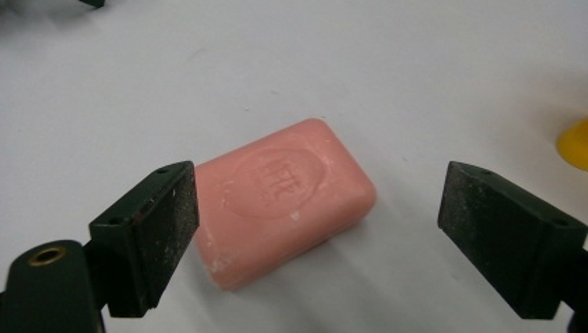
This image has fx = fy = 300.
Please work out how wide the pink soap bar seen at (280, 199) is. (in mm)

75 mm or so.

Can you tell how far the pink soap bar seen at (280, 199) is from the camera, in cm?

Estimated at 12.5 cm.

